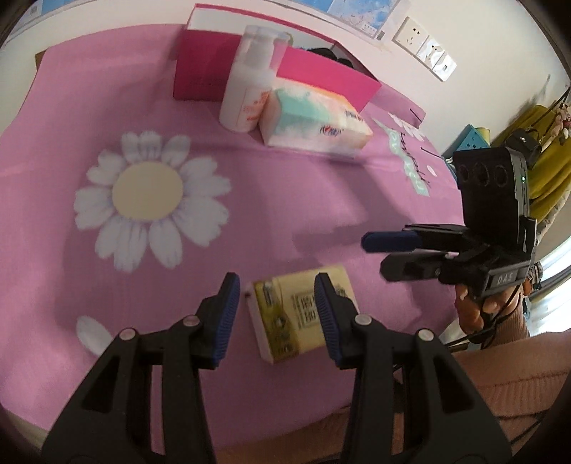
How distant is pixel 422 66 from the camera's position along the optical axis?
0.38 meters

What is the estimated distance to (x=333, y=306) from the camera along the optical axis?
0.273ft

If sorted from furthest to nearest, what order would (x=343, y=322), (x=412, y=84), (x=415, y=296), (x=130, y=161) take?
(x=412, y=84) > (x=415, y=296) > (x=130, y=161) > (x=343, y=322)

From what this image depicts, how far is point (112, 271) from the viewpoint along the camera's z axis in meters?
0.11

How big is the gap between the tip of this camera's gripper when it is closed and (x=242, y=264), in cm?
3.4

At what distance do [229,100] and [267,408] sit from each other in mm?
260

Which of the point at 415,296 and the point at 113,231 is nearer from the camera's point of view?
the point at 113,231

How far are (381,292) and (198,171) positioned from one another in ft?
0.65

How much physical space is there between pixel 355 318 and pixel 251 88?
19.7cm

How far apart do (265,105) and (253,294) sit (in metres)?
0.19

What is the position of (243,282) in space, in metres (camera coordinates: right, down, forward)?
(-0.023, 0.040, 0.147)

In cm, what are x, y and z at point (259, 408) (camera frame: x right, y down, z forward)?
(-1.1, 12.0, 10.5)

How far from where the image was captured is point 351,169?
257 mm

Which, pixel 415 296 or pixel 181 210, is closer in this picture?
pixel 181 210

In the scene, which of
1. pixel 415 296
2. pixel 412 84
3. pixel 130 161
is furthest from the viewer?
pixel 412 84

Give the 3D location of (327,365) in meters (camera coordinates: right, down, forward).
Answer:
(0.037, 0.104, 0.135)

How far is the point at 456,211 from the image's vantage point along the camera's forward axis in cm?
35.4

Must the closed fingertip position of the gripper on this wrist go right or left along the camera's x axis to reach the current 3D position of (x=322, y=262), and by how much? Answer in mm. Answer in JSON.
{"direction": "right", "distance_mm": 38}

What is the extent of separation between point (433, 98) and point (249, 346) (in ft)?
2.57

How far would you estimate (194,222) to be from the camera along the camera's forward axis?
0.15 metres

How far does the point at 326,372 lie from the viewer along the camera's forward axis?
0.13 metres

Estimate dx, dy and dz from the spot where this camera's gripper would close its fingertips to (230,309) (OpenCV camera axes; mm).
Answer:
(-20, 3, -40)

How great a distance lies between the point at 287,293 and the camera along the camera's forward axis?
0.13m

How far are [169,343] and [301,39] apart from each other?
0.46m

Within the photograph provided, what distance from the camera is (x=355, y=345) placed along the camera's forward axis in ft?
0.20

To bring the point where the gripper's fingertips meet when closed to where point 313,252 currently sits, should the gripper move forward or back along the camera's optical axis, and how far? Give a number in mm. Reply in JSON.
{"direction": "forward", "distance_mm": 48}

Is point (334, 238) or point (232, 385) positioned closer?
point (232, 385)
